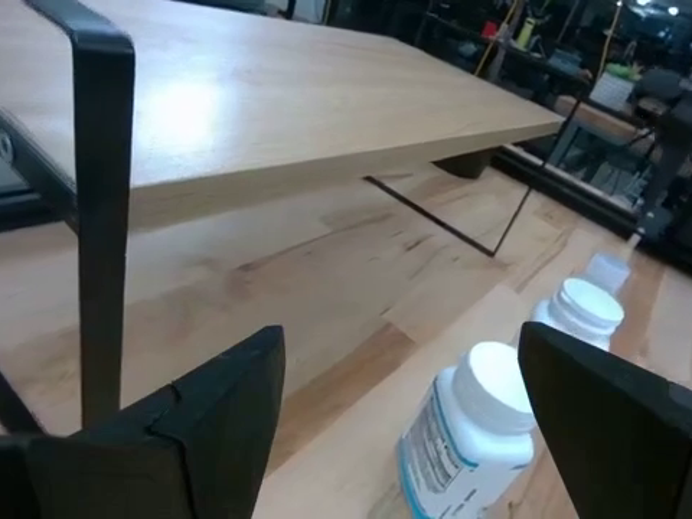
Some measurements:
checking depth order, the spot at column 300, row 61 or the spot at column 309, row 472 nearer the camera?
the spot at column 309, row 472
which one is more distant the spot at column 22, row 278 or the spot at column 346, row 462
the spot at column 22, row 278
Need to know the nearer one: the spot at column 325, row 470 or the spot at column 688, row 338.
the spot at column 325, row 470
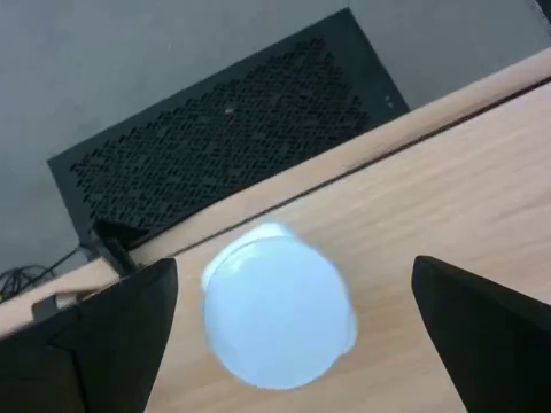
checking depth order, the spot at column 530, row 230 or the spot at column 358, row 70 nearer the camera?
the spot at column 530, row 230
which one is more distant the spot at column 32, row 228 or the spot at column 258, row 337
the spot at column 32, row 228
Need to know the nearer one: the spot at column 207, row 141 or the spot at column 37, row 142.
the spot at column 207, row 141
